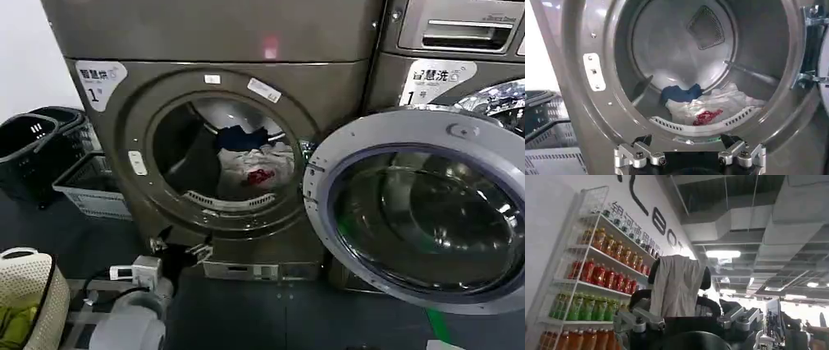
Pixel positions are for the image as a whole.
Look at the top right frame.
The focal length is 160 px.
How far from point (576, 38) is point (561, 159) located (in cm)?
7.1

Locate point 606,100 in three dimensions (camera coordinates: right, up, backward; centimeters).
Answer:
(-1.8, -0.3, -4.1)

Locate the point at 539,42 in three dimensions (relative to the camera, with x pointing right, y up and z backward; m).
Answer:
(-0.095, 0.032, -0.108)

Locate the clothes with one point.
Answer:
(702,105)

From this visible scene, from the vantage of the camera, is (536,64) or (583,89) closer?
(583,89)

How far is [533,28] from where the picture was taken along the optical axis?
105mm

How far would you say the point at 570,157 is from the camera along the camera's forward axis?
0.08 metres

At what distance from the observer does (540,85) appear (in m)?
0.12

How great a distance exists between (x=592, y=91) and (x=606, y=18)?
1.8 centimetres

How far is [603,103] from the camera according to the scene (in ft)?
0.13

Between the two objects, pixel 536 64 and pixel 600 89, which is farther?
pixel 536 64

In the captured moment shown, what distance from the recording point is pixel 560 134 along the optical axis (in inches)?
3.99

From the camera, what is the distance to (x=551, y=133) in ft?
0.32

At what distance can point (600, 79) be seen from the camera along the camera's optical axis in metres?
0.04

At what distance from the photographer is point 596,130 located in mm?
41
